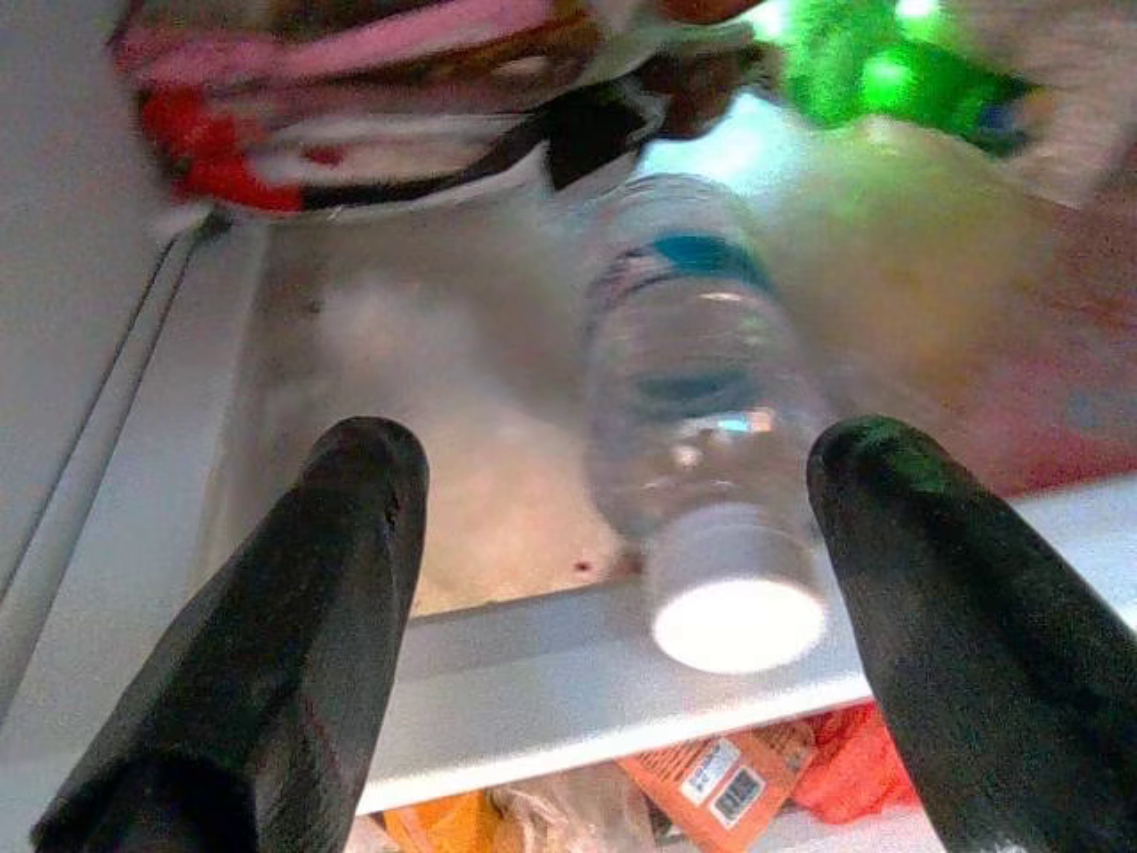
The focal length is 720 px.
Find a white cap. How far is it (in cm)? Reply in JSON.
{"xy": [732, 587], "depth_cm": 10.7}
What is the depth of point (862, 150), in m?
0.344
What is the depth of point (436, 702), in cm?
13.6
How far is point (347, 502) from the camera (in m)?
0.077
